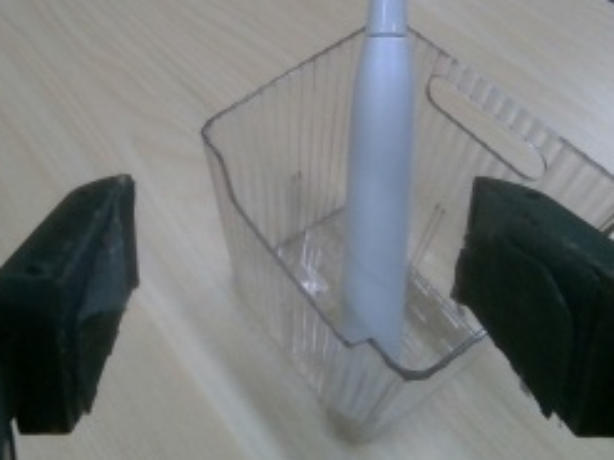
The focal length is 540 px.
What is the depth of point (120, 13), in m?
0.409
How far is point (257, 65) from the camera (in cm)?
36.9
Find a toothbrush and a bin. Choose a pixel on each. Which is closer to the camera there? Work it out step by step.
Toothbrush: at (381, 162), depth ≈ 19.7 cm
Bin: at (284, 212), depth ≈ 26.1 cm
Comparison: 19.7 < 26.1
Closer: toothbrush
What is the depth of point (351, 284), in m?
0.208
